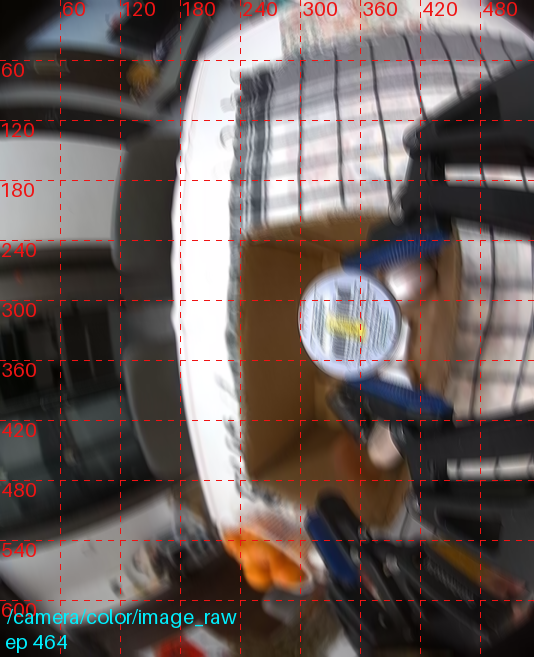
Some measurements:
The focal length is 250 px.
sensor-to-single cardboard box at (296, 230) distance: 173 mm.
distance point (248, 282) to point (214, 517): 763 mm.
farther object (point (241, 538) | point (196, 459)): Point (196, 459).
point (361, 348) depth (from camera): 108 mm.
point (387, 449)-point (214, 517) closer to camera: Point (387, 449).
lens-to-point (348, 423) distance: 268 mm.
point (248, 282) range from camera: 191 mm.
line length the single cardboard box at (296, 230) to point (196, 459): 630 mm.
